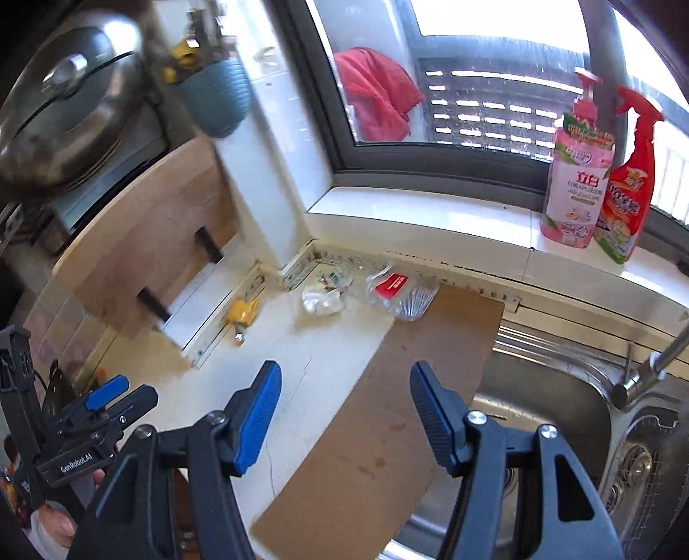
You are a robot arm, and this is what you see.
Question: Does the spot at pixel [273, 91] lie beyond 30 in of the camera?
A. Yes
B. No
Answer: B. No

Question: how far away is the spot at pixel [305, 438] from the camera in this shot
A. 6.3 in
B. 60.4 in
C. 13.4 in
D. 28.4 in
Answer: C. 13.4 in

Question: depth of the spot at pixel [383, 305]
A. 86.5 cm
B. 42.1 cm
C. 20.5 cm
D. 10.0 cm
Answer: B. 42.1 cm

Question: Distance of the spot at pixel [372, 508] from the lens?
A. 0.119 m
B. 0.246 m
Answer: B. 0.246 m

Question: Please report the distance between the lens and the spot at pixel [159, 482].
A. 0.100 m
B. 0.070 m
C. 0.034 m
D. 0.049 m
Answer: D. 0.049 m

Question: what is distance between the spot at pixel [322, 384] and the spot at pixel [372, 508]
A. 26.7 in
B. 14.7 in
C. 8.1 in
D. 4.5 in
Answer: C. 8.1 in

